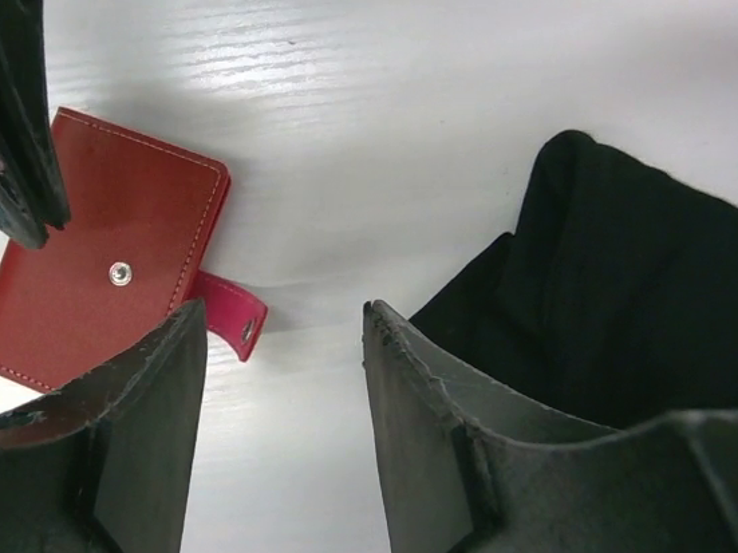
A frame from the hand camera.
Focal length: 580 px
Prompt: Left or right: which direction should I push the card holder located at (85, 293) to close its gap with the photo's centre line?
Response: right

Prompt: If the card holder located at (85, 293) were slid sideways to the farther side edge of the photo, which edge would it reach, right or left?
Response: right

